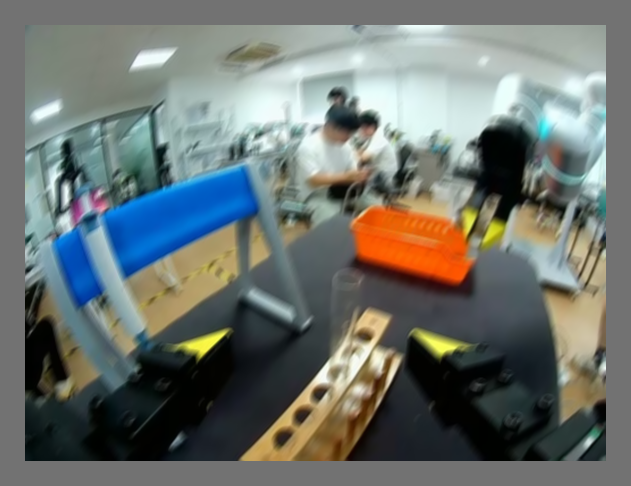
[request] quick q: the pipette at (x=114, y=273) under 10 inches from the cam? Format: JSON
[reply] {"answer": true}
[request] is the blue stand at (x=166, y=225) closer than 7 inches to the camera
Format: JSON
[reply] {"answer": false}
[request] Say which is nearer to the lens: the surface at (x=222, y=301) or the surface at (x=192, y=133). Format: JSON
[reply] {"answer": "surface at (x=222, y=301)"}
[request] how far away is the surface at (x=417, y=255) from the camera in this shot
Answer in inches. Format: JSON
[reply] {"answer_in": 19.1}
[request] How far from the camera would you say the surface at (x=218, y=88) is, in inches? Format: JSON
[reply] {"answer_in": 160.4}
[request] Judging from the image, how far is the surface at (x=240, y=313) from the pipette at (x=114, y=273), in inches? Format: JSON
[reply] {"answer_in": 11.7}
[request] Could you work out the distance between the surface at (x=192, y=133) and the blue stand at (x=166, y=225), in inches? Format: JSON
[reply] {"answer_in": 192.4}
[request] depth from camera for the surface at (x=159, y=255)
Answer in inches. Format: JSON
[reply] {"answer_in": 8.5}
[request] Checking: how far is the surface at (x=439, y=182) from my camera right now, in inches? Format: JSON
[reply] {"answer_in": 135.6}
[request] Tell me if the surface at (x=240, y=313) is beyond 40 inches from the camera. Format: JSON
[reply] {"answer": false}
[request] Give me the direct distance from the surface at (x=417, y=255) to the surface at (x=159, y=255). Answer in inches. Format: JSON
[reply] {"answer_in": 18.4}
